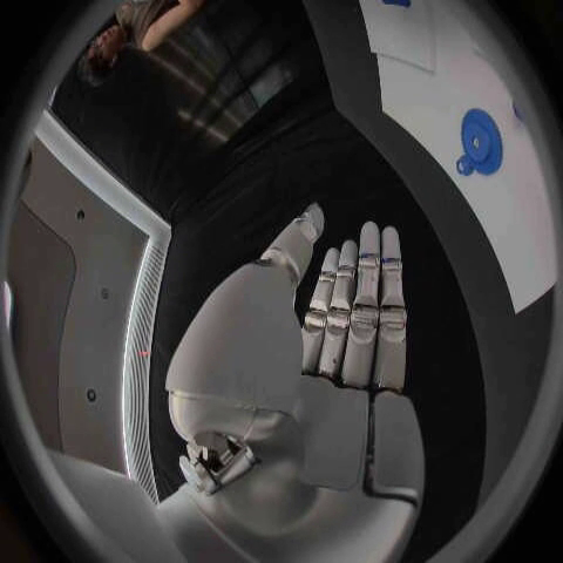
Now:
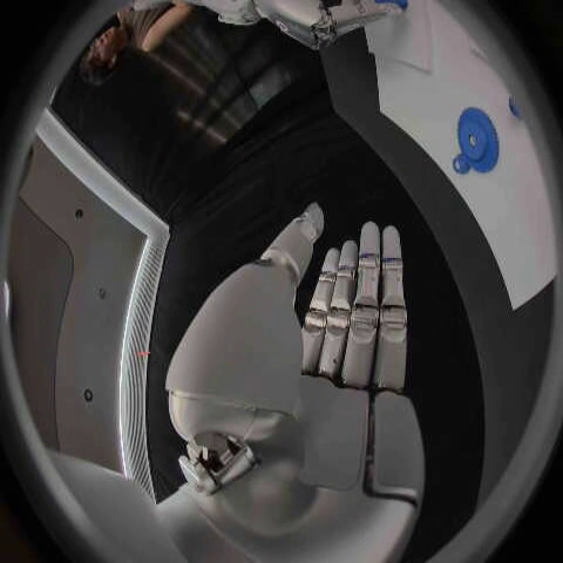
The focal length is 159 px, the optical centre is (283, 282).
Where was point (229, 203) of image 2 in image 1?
[230, 203]
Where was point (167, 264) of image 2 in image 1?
[168, 264]
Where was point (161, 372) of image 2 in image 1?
[162, 372]
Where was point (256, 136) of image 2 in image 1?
[257, 135]
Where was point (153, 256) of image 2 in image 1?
[155, 255]
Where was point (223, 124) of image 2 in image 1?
[224, 123]
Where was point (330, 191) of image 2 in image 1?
[331, 191]
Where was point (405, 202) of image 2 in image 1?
[406, 201]
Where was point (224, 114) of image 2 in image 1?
[225, 113]
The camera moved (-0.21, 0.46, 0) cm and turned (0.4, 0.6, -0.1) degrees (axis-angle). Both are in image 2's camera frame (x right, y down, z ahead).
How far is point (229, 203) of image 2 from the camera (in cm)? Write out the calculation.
Match in image 1: (230, 203)
Lens distortion: too large to triangulate
Depth by eye: about 108.5 cm
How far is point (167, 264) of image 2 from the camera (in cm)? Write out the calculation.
Match in image 1: (168, 264)
Lens distortion: too large to triangulate
Depth by eye: about 134.7 cm
